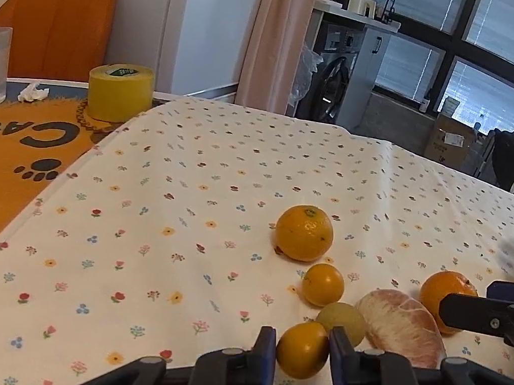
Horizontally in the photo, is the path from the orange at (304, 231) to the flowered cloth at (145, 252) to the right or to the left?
left
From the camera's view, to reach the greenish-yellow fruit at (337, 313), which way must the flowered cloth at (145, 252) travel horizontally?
right
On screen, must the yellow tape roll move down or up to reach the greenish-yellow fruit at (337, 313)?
down
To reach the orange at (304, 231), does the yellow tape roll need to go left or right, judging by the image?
right
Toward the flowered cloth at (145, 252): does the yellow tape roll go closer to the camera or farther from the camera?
closer
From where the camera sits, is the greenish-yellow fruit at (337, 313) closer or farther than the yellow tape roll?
closer
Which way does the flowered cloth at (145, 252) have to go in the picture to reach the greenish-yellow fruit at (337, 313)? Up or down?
down
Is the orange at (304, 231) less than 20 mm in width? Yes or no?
no
